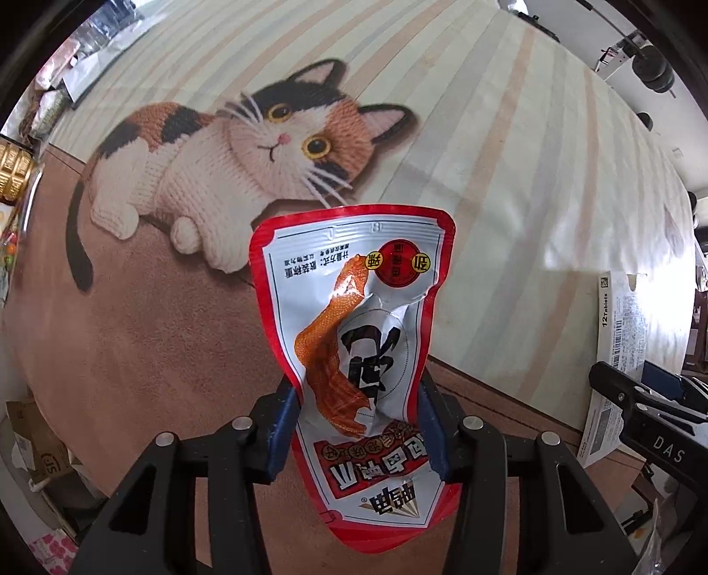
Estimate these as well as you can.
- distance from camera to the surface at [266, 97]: 150 mm
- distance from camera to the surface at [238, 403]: 140 mm
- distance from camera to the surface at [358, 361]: 100 mm
